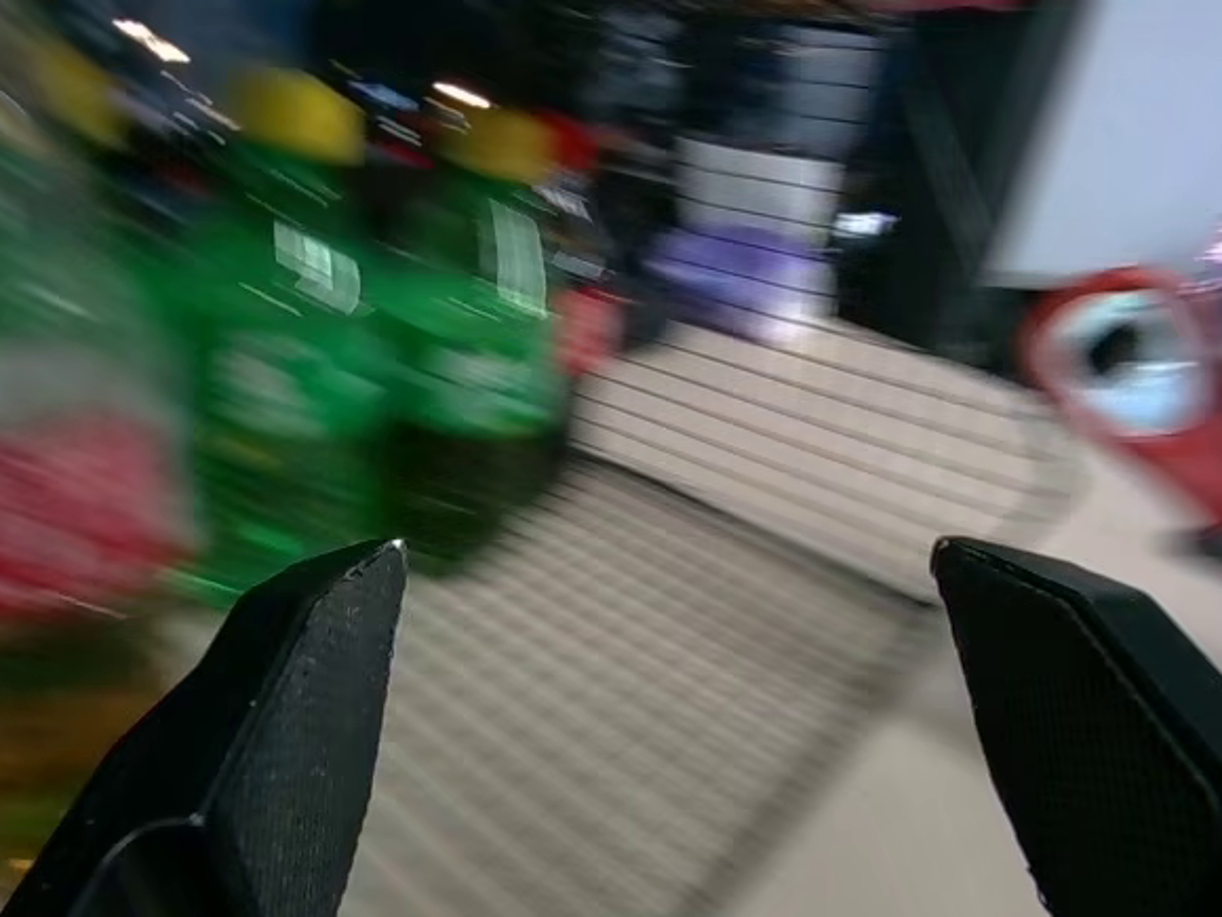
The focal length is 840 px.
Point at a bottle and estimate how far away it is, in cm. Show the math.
Pixel: (291, 357)
Endpoints: (189, 334), (379, 340)
Apparent size = √((379 − 189)² + (340 − 334)²) = 190 px
True size ≈ 5.2 cm
Depth = focal length × true size / apparent size = 840 × 5.2 / 190 = 23.0 cm
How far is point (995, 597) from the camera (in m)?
0.089
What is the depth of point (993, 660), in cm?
8.9
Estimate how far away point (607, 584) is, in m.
0.321
